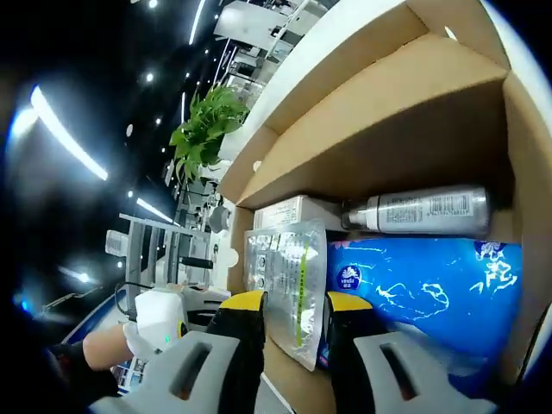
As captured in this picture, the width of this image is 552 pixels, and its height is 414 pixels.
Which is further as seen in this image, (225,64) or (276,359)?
(225,64)

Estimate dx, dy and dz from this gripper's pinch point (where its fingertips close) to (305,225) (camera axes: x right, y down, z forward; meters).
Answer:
(0.001, -0.044, 0.011)

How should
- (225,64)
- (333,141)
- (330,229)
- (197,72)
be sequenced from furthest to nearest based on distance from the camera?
(225,64) > (197,72) > (330,229) > (333,141)

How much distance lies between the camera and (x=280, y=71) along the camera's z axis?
687 mm

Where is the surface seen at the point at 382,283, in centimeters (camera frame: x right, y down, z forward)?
(4.9, 3.9, 8.2)

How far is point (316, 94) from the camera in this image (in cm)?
20.6

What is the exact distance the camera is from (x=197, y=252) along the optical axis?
203.7 centimetres

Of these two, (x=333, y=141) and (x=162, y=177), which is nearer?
(x=333, y=141)

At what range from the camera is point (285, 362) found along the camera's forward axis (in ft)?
0.364

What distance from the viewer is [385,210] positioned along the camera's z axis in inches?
4.49

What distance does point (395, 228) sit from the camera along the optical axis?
10.5 cm

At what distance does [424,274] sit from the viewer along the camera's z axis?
0.063 meters

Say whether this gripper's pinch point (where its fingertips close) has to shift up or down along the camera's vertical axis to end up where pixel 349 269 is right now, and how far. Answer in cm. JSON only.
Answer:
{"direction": "up", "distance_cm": 1.8}

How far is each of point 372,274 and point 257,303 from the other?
66 millimetres

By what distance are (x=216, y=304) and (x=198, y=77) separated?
6.374 m

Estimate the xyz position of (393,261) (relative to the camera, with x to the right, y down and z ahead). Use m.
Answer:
(0.055, 0.027, 0.083)

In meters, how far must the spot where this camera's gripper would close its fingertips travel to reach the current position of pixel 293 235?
0.041

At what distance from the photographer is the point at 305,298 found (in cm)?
12.0

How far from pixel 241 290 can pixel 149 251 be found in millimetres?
3255

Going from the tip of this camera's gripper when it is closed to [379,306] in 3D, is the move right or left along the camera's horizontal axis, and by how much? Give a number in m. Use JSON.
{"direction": "right", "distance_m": 0.036}

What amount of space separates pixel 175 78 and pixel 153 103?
3.267ft

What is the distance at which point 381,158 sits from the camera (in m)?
0.084

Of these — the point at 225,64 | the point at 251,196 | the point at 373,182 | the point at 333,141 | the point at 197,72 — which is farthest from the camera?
the point at 225,64

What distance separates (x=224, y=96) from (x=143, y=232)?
7.931ft

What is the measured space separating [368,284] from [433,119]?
0.088 metres

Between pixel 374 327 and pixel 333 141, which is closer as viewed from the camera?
pixel 374 327

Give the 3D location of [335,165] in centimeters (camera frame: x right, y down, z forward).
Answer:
(2.7, -2.7, 10.2)
